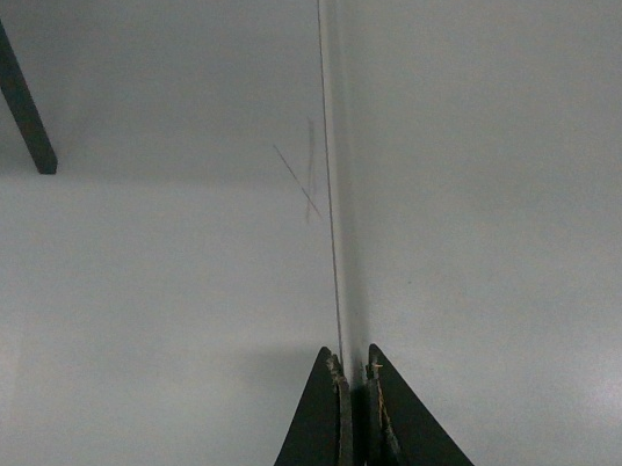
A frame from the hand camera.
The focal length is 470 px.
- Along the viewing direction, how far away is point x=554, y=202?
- Approx. 12.8 centimetres
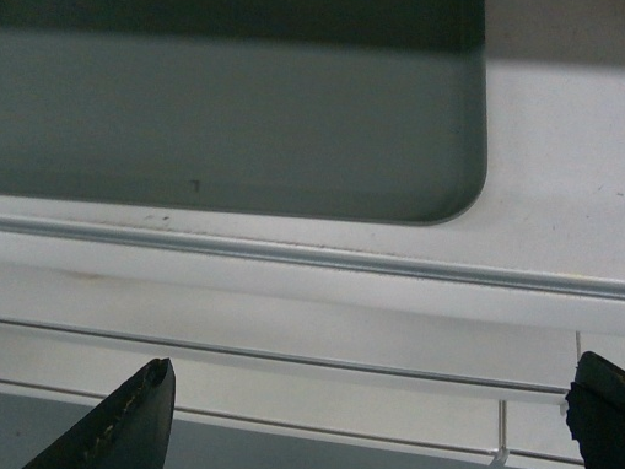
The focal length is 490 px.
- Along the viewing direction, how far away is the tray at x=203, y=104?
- Approx. 29.1 centimetres
